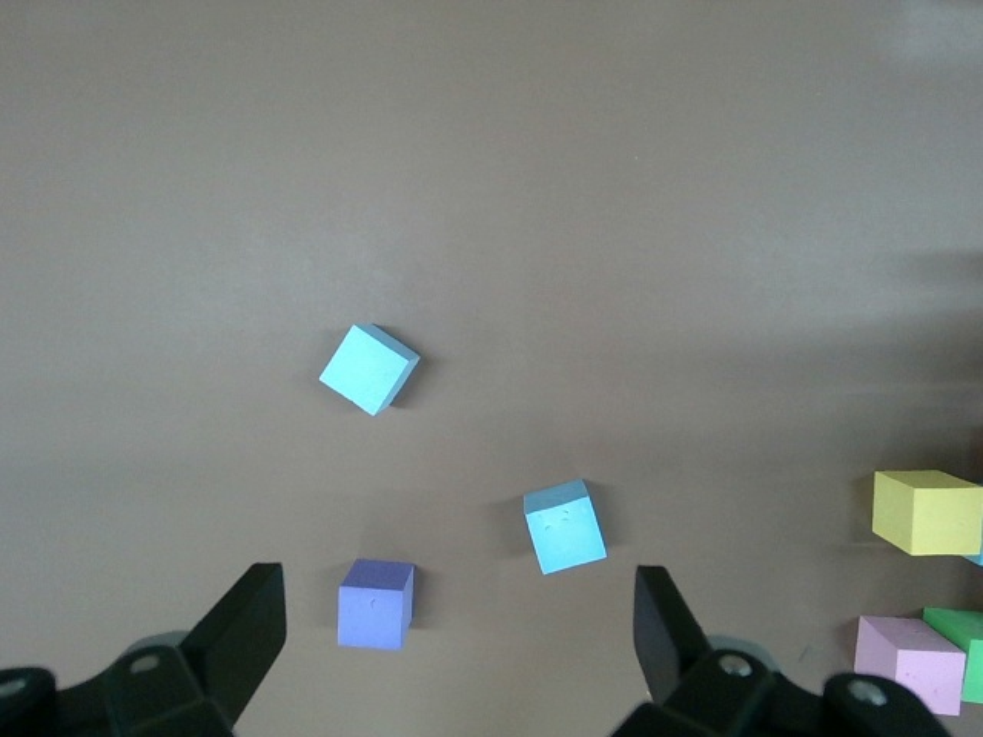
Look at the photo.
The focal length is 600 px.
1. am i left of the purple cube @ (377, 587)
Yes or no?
no
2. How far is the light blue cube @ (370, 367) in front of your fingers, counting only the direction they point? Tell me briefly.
I'd say 366 mm.
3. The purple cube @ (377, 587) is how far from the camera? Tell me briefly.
I'd say 554 mm.
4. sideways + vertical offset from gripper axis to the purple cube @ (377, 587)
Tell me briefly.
Move 102 mm left and 170 mm down.
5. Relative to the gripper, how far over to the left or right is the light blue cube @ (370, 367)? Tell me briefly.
Around 101 mm left.
